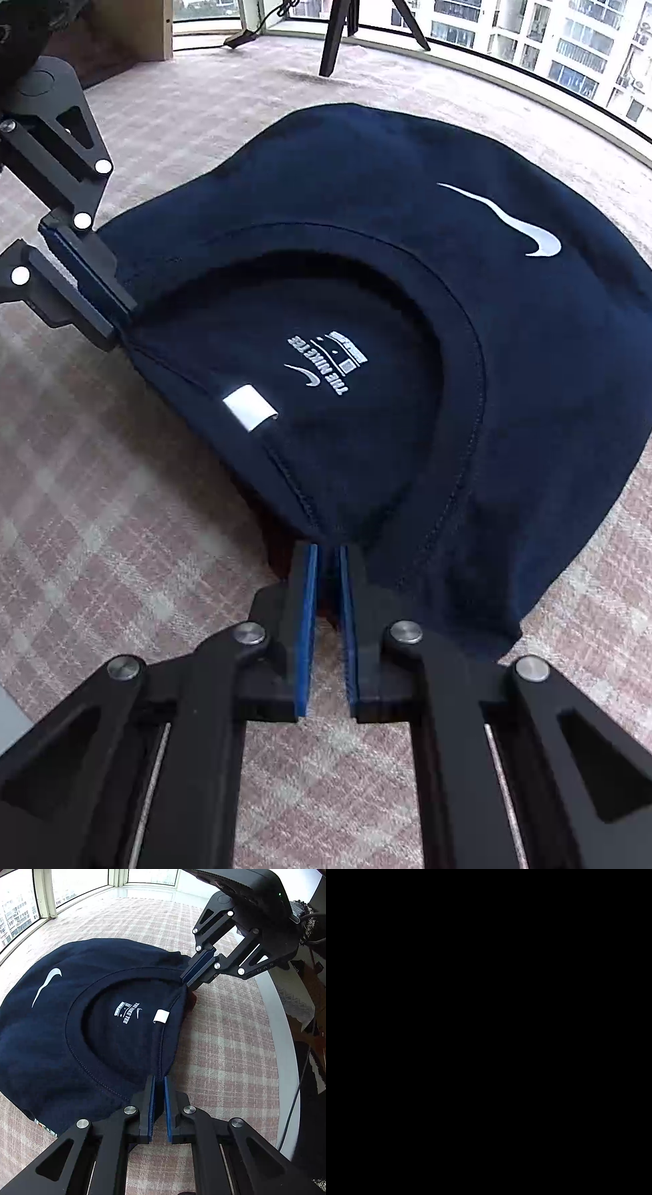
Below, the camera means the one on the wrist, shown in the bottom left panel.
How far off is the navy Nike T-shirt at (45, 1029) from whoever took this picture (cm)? 13.9 cm
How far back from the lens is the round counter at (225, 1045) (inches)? 7.7 in
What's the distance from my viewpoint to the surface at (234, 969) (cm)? 13.5 cm
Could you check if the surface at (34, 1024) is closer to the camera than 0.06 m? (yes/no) No
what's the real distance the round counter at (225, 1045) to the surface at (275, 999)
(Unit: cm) 19.6 cm
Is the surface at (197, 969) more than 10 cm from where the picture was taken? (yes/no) Yes
